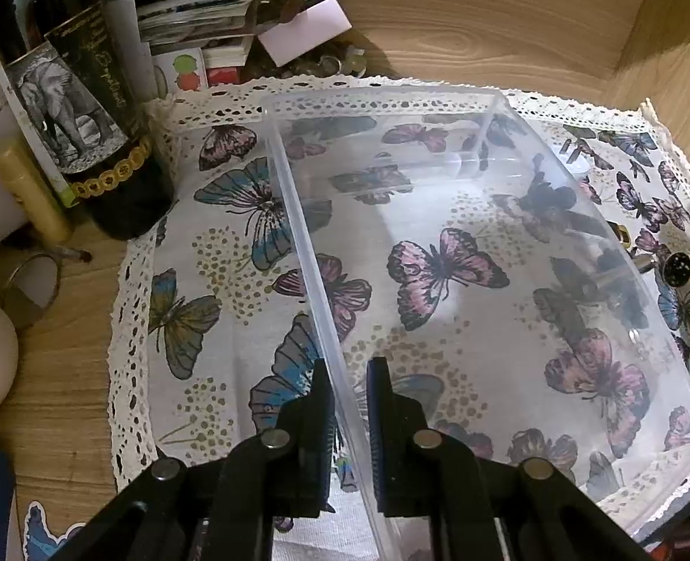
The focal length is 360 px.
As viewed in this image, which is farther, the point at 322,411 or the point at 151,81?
the point at 151,81

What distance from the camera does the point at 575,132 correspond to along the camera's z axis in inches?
12.96

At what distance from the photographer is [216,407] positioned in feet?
0.55

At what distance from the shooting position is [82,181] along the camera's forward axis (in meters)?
0.17

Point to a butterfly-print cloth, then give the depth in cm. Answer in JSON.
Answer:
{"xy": [212, 253], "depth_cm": 21.6}

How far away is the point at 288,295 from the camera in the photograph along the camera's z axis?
0.20 m

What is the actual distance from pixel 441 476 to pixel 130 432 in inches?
6.62

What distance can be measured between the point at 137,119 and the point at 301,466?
0.716ft

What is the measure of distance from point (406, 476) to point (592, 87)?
0.59 metres

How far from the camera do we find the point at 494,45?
13.30 inches

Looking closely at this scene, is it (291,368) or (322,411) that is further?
(291,368)

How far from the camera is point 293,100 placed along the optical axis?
18.0 centimetres

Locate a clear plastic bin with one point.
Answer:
(468, 265)

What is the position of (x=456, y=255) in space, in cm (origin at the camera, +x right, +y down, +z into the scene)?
(7.3, -1.6, 22.5)

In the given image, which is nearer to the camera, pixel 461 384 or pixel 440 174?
pixel 461 384

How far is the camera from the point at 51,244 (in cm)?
22.4

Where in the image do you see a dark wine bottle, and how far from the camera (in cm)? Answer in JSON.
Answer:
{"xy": [72, 95], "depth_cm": 13.0}

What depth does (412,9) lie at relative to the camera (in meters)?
0.29

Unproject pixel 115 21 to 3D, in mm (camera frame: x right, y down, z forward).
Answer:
(-141, -158, 141)

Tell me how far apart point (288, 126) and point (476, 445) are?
0.667ft
